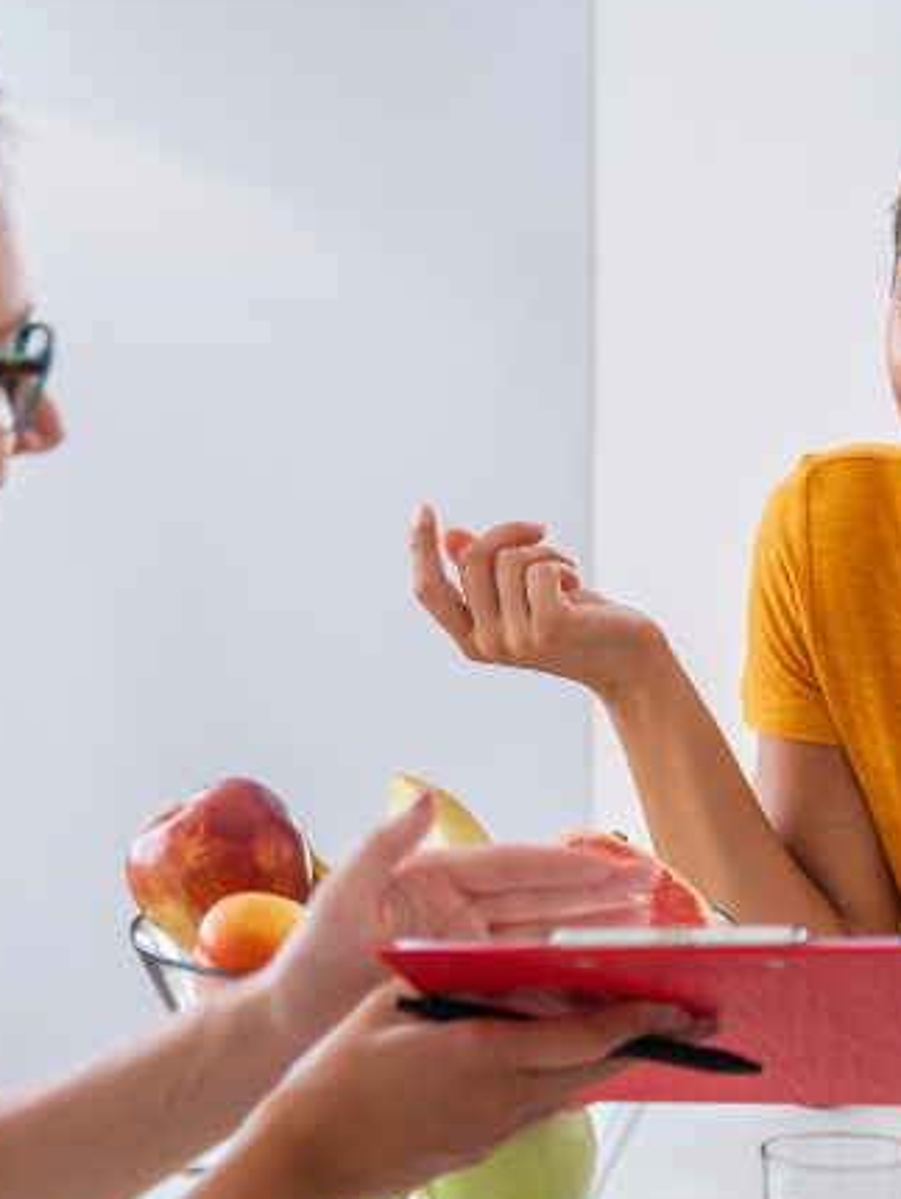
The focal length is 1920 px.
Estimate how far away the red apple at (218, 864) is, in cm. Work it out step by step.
Edges: (134, 899), (297, 825)
True span ≈ 10.0 cm
Span in pixels = √((297 - 134)² + (899 - 825)²) = 179 px
Distance = focal length × true span / span in pixels = 1920 × 10.0 / 179 = 107.3 cm
